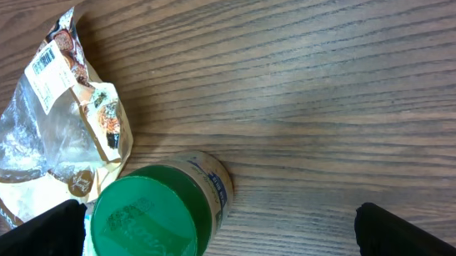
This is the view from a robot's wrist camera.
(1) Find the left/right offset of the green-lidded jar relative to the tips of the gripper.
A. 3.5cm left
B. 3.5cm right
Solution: A
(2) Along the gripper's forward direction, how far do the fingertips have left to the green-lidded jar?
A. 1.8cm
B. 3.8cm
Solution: B
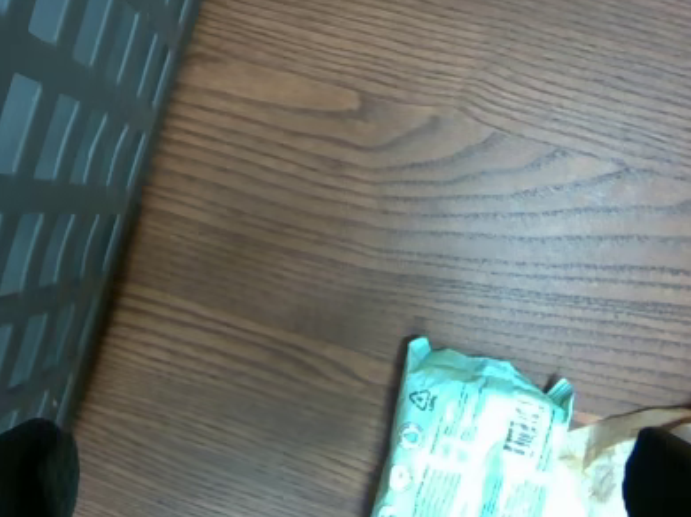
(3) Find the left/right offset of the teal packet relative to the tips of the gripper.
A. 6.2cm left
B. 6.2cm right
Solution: B
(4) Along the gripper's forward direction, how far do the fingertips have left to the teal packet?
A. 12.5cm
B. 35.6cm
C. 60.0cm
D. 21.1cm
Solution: A
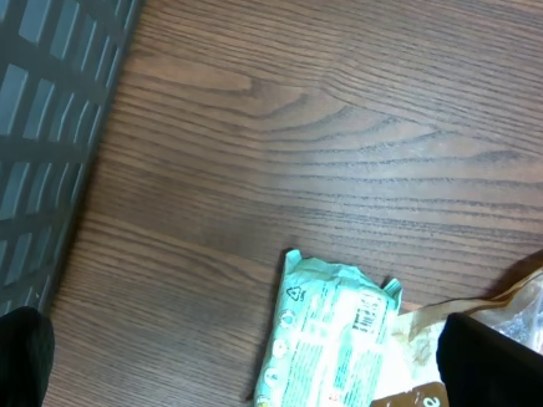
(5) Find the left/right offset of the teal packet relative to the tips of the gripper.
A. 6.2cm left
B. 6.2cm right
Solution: B
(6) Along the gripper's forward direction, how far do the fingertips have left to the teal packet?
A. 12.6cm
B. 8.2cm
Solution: A
